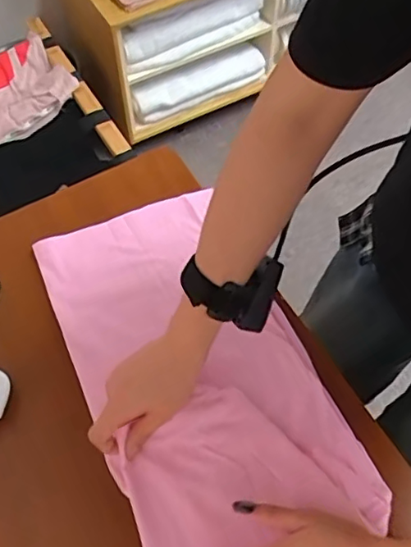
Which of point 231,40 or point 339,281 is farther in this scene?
point 231,40

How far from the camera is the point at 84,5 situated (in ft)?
4.456

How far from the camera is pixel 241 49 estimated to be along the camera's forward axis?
1.647m

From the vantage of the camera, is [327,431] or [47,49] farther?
[47,49]

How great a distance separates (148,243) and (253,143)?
0.905ft

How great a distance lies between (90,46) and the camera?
1425mm

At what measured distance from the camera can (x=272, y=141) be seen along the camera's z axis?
416mm

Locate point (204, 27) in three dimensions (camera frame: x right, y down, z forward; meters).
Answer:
(-0.002, -0.682, 1.533)

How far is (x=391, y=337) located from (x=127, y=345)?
34.5cm

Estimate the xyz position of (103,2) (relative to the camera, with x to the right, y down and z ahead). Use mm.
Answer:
(-253, -676, 1360)

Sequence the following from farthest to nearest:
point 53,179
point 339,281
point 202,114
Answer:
point 202,114 > point 53,179 > point 339,281

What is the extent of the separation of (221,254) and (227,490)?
0.216m

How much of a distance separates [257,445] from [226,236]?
0.696ft

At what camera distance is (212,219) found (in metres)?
0.463

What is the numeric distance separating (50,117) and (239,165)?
0.859 meters

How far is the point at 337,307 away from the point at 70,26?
1.039 meters

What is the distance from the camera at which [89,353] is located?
618mm

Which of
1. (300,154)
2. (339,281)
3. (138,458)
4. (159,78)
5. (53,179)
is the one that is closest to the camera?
(300,154)

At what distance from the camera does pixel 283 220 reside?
0.458 metres

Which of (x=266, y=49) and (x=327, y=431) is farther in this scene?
(x=266, y=49)

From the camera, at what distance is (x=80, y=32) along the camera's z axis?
138.1 centimetres

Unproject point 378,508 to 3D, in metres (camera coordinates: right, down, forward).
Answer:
(0.152, 0.206, 0.522)

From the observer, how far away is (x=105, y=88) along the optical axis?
151.7 centimetres
